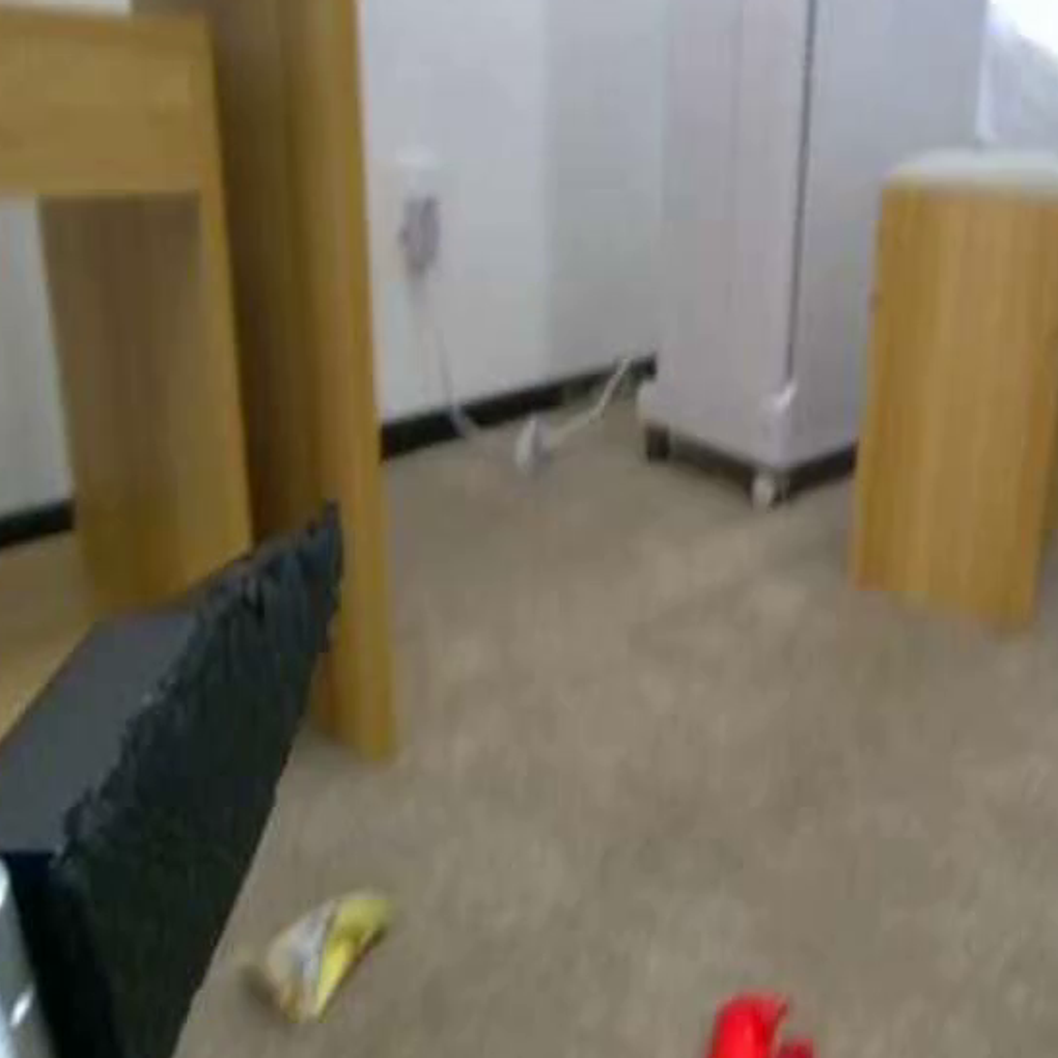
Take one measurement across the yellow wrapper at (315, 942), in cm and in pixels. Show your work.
Actual span ≈ 5.1 cm
Opposite edges: (292, 924), (350, 969)
Span in pixels = √((350 - 292)² + (969 - 924)²) = 73 px
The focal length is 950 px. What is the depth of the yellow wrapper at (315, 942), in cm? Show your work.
Distance from the camera = focal length × actual span / span in pixels = 950 × 5.1 / 73 = 66.4 cm
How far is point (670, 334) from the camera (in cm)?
155.4
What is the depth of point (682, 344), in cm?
153.9
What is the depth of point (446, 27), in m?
1.56
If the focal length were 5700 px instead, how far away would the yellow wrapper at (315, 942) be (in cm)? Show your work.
Distance from the camera = focal length × actual span / span in pixels = 5700 × 5.1 / 73 = 398.2 cm
